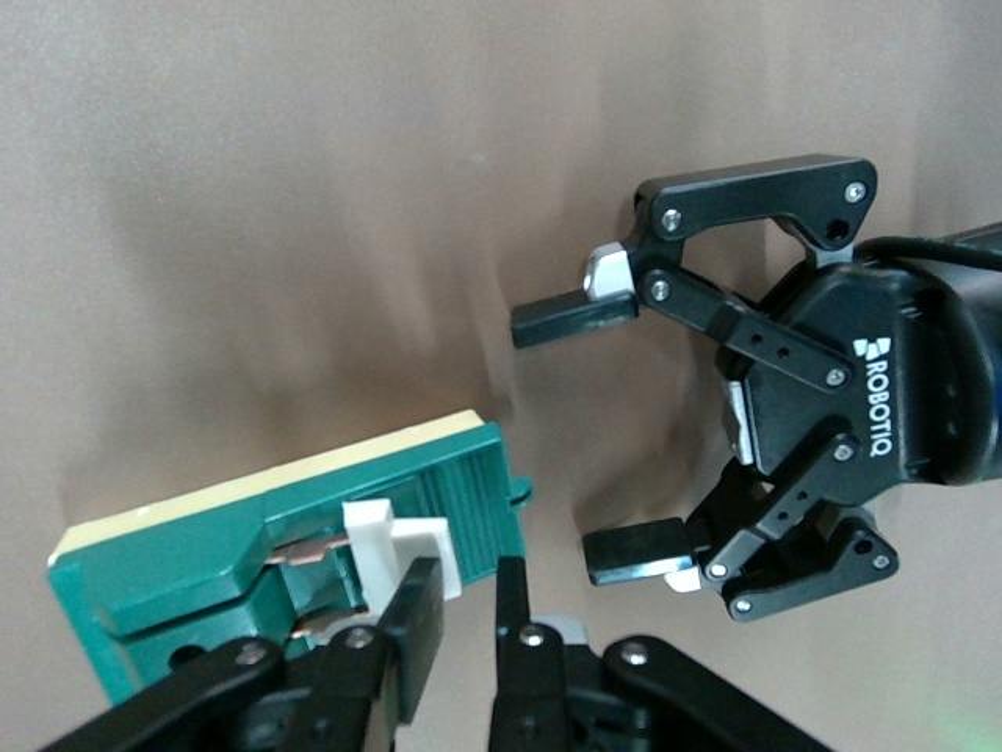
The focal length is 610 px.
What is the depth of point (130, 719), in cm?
9.5
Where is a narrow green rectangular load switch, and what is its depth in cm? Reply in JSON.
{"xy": [245, 556], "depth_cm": 14.3}
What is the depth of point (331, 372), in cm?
17.6
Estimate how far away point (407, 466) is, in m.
0.165
